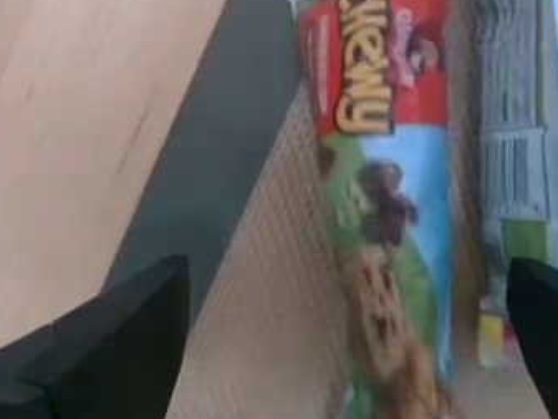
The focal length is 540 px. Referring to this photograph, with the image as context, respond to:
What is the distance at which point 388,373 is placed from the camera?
0.335ft

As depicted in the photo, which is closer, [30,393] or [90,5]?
[30,393]

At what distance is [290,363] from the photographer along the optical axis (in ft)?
0.431

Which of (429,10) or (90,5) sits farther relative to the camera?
(90,5)

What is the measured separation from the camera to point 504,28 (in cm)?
10.7

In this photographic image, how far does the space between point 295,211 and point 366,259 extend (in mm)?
32

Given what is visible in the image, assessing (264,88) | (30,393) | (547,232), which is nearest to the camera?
(30,393)

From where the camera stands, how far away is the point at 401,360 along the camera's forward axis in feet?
0.330

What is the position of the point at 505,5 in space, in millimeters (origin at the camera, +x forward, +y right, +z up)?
(106, 46, 42)

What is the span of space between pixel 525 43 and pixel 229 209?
0.074m

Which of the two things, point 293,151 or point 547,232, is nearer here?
point 547,232

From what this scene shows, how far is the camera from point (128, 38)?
13.1cm

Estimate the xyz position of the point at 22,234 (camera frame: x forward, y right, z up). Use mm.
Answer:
(133, -63, -6)

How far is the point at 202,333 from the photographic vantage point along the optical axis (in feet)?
0.433

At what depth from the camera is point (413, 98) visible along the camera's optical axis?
102 millimetres

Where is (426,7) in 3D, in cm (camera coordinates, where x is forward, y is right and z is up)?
(10.3, 2.9, 4.0)

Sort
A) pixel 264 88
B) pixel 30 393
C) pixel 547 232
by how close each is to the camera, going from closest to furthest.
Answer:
pixel 30 393 < pixel 547 232 < pixel 264 88

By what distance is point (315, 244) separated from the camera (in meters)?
0.131

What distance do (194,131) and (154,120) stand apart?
0.010 m

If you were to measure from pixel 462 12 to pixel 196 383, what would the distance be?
0.363 feet

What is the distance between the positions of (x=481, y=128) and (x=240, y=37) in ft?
0.199

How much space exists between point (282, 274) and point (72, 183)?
5.6cm

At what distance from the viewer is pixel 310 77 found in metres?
0.116
